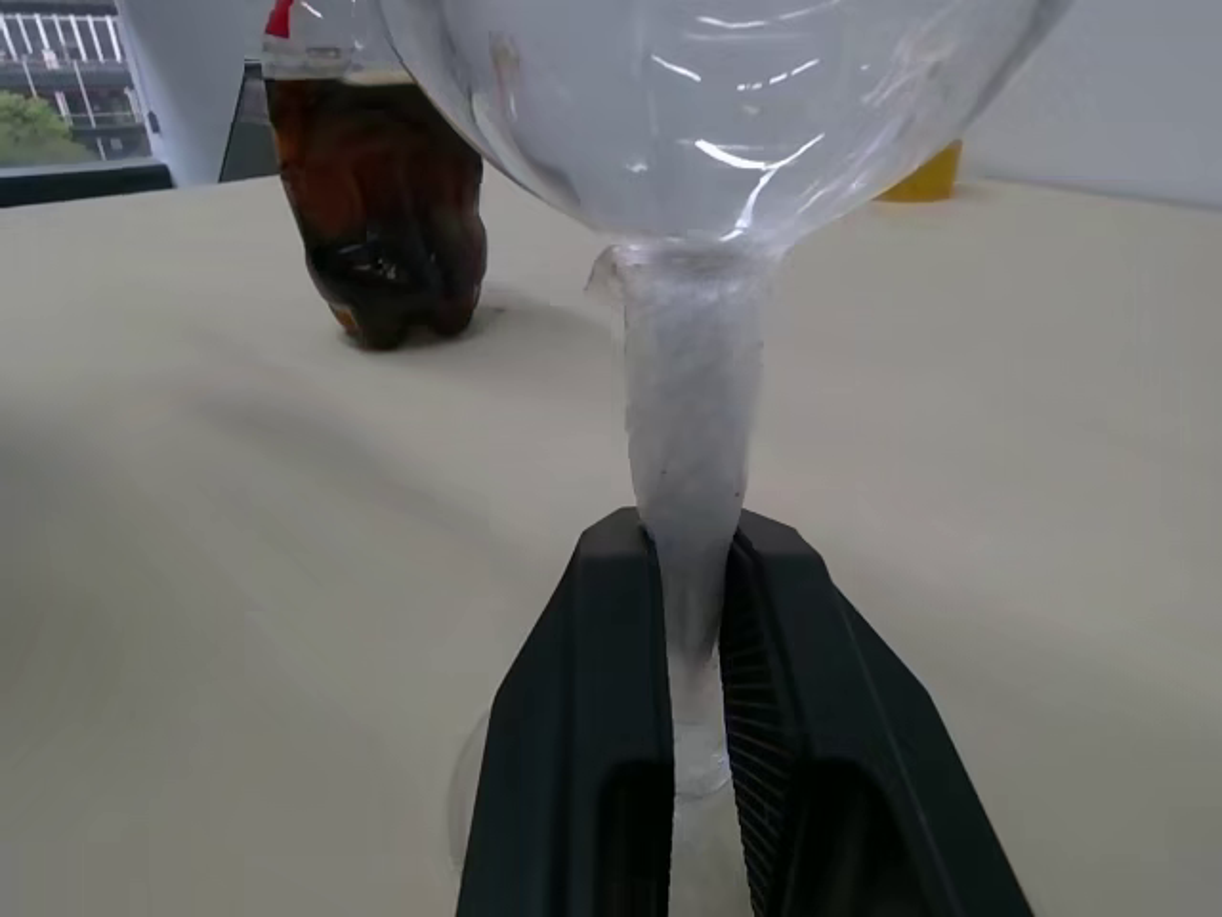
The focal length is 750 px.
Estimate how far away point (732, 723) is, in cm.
7.9
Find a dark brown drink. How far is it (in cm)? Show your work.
Pixel: (382, 211)
Endpoints: (296, 223), (477, 192)
Apparent size = √((477 − 296)² + (223 − 192)²) = 184 px
Physical size ≈ 6.7 cm
Distance from the camera = focal length × physical size ÷ apparent size = 750 × 6.7 ÷ 184 = 27.3 cm
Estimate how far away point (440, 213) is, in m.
0.276
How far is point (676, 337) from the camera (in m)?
0.076
